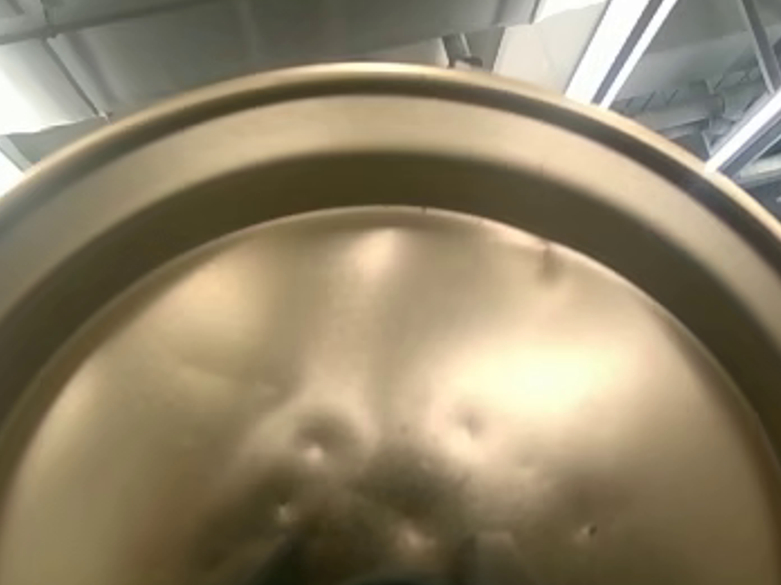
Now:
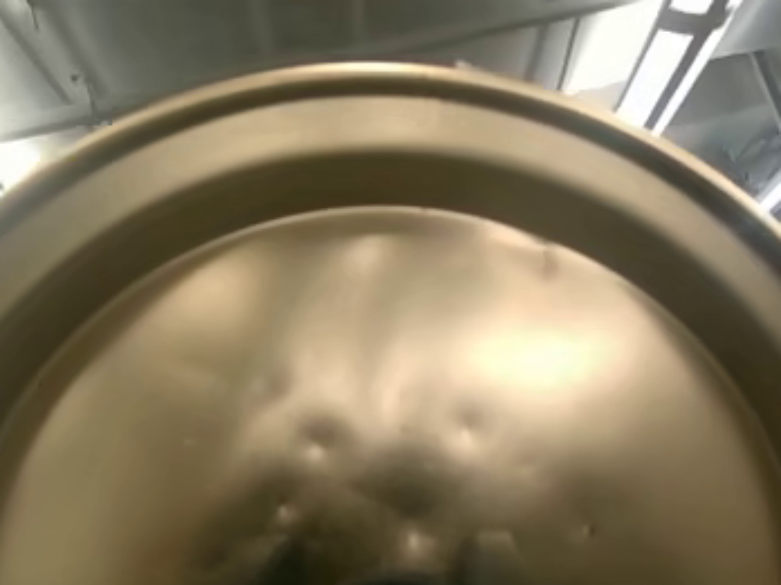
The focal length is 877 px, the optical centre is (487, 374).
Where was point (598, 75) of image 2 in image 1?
out of view
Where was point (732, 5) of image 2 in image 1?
out of view
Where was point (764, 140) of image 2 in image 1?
[742, 70]
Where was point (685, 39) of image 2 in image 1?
out of view
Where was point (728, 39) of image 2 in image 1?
out of view
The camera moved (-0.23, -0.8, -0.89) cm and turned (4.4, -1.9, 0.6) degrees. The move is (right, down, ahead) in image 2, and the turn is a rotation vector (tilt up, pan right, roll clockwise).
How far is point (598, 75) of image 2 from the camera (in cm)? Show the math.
Match in image 1: out of view, so can't triangulate
Depth by eye: about 265.3 cm
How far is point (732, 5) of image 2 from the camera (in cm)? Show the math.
Match in image 1: out of view, so can't triangulate
Depth by eye: about 210.1 cm
